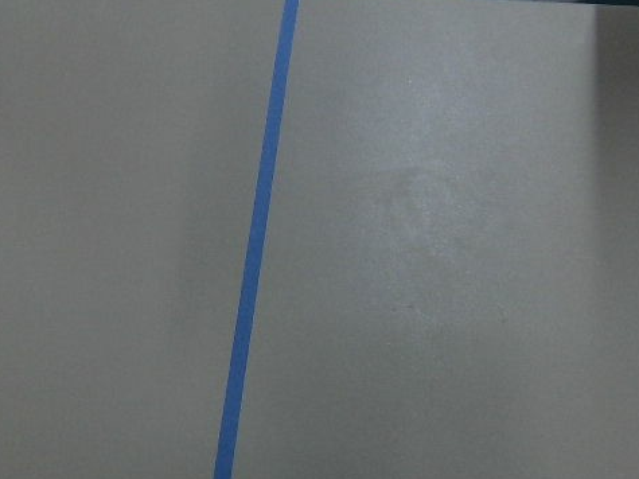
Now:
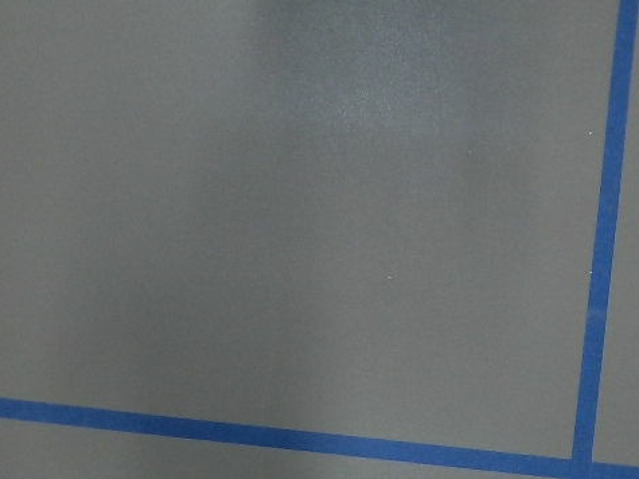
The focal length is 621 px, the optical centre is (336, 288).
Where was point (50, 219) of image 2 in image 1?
[449, 433]
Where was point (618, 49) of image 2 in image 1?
out of view
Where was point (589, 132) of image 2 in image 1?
out of view
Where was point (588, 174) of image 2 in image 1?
out of view
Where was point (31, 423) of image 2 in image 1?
out of view
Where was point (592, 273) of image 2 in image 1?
out of view
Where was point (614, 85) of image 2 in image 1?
out of view
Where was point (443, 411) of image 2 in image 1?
out of view
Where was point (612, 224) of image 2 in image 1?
out of view
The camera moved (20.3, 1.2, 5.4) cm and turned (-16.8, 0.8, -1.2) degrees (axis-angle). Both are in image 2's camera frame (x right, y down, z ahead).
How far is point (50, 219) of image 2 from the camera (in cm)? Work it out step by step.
Same point in image 1: (449, 433)
Lens distortion: small
With the camera's turn undone = (449, 433) rotated by (16.8, -0.8, 1.2) degrees = (436, 250)
Shift in x = 436 - 50 = 386 px
Pixels from centre = 436 - 336 = 100 px
Depth = (focal length * move right - pixels from centre * move ahead) / shift = (621 * 20.3 - 100 * 5.4) / 386 = (12606.3 - 540) / 386 = 12066.3 / 386 = 31.3 cm
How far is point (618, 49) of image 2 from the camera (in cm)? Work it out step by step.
Same point in image 1: out of view, so can't triangulate
Estimated depth ≈ 31.2 cm
